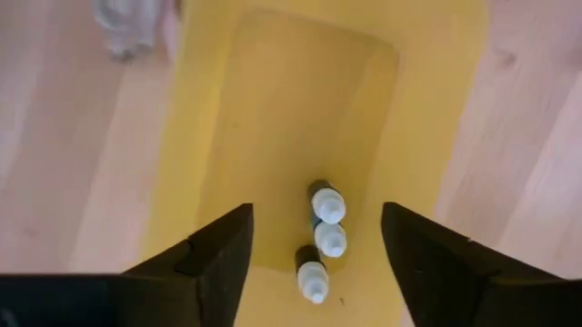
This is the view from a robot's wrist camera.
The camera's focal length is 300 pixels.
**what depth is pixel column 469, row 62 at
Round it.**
19 centimetres

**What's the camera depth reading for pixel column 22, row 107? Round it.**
17 centimetres

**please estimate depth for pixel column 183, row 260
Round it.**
6 centimetres

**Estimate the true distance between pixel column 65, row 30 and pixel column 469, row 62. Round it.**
25 centimetres

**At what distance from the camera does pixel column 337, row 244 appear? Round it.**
16 centimetres

